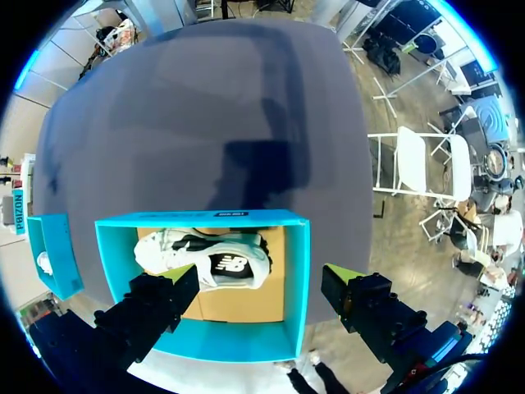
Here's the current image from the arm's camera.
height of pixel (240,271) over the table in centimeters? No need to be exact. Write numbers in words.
six centimetres
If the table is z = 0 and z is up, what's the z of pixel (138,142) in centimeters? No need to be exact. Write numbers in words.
zero centimetres
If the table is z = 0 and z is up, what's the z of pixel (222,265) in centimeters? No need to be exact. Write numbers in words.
six centimetres
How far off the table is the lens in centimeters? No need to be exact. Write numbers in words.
thirty-six centimetres
